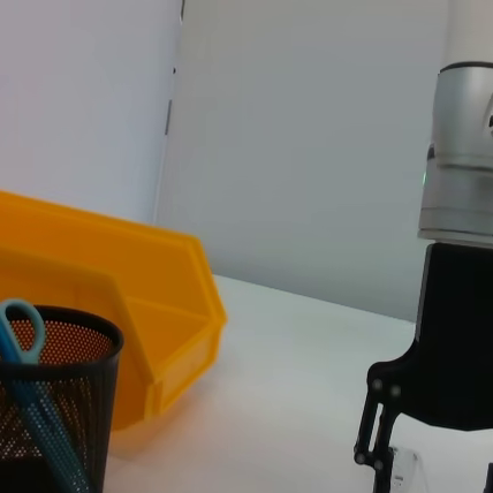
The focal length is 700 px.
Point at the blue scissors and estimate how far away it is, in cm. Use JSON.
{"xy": [40, 417], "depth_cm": 33.9}
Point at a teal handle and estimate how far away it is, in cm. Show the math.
Position in the image: (1, 310)
Opposite edges: (9, 300), (39, 355)
Size in pixels = sqrt((39 - 9)**2 + (355 - 300)**2) = 63 px
Actual size ~ 3.4 cm
Depth = focal length * actual size / size in pixels = 700 * 3.4 / 63 = 37.8 cm
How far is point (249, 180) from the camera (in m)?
0.920
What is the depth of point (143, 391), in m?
0.436
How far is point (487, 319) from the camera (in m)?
0.314
